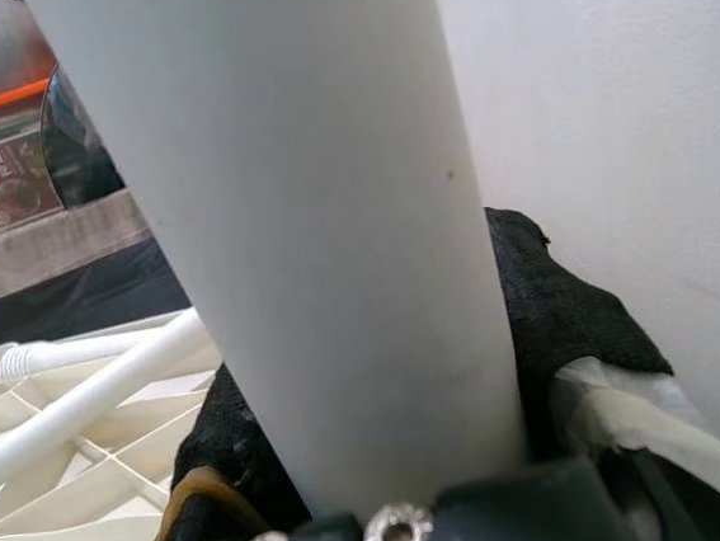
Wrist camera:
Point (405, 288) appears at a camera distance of 6.5 centimeters.
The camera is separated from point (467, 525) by 5.2 centimeters.
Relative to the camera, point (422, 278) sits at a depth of 6.5 centimeters.
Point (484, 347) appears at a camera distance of 6.8 centimeters.
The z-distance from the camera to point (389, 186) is 6.1 centimeters.
